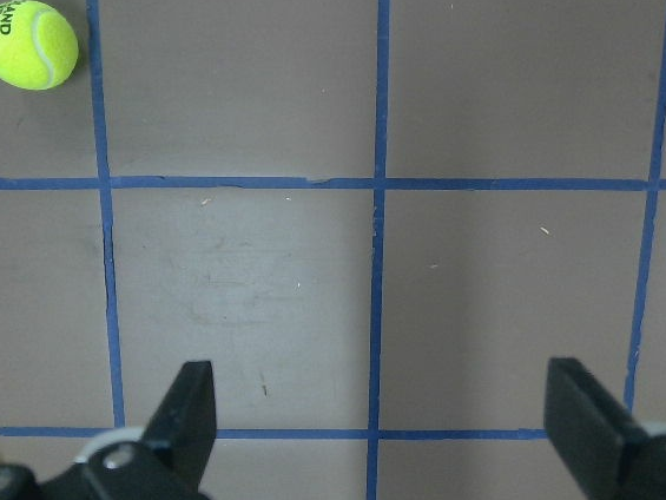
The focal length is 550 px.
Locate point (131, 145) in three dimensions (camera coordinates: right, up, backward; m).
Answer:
(-0.173, 0.090, -0.473)

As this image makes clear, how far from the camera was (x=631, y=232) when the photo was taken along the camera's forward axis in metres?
0.486

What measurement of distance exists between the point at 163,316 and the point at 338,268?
0.166 meters

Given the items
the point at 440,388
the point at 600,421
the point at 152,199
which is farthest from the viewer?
the point at 440,388

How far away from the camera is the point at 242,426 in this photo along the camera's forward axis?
528mm

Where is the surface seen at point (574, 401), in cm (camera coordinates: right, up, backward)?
(5.5, -3.5, -12.6)

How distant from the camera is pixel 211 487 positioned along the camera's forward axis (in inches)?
21.31

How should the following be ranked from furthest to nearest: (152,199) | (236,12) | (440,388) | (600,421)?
(440,388)
(152,199)
(236,12)
(600,421)

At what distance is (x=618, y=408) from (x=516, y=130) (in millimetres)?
389

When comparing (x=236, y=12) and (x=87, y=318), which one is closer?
(x=236, y=12)

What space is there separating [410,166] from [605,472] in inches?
15.07

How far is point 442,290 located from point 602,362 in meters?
0.167

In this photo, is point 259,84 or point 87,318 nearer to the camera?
point 259,84

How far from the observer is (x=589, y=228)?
0.485m

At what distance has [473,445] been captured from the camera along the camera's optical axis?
53.0 cm

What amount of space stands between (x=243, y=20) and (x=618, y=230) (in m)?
0.371

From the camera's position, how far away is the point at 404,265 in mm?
494

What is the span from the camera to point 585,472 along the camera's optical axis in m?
0.121

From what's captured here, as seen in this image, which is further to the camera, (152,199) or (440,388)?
(440,388)

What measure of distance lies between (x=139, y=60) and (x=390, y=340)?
12.86 inches

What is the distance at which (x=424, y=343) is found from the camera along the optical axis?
0.509 meters

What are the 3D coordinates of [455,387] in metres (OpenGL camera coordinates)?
(0.115, -0.128, -0.518)

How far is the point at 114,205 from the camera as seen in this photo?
1.589 ft
